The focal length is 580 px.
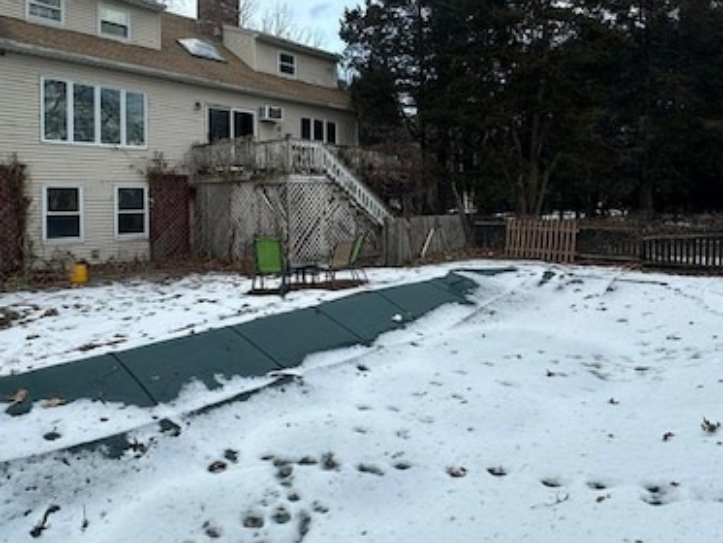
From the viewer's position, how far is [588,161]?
2072 centimetres

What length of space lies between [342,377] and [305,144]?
9728 millimetres

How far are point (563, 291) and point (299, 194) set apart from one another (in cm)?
700

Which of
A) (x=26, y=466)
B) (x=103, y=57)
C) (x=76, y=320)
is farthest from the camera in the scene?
(x=103, y=57)

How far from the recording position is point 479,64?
1934 cm

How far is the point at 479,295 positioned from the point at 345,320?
11.1 ft

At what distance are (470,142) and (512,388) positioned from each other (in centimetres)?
1662

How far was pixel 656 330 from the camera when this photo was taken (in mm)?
8248

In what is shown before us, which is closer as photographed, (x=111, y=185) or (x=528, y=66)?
(x=111, y=185)

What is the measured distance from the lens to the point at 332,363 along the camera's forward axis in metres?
6.45

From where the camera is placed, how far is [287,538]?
364cm

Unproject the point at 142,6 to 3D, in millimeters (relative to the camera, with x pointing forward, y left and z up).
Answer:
(15980, 6166, 7511)

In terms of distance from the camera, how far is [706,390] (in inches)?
221

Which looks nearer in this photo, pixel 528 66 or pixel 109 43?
pixel 109 43

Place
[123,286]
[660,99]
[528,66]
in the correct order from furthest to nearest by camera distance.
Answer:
[660,99] > [528,66] > [123,286]

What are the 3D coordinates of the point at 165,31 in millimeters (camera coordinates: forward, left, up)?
(18367, 6308, 7792)

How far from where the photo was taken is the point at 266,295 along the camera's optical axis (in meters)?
9.50

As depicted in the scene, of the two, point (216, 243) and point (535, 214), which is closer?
point (216, 243)

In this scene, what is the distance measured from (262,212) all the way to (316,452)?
11.2 metres

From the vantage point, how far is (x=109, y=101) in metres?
14.6

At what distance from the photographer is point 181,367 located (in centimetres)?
581

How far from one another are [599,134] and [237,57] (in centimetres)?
1534

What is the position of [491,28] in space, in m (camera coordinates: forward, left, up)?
(19.23, -4.57, 8.55)
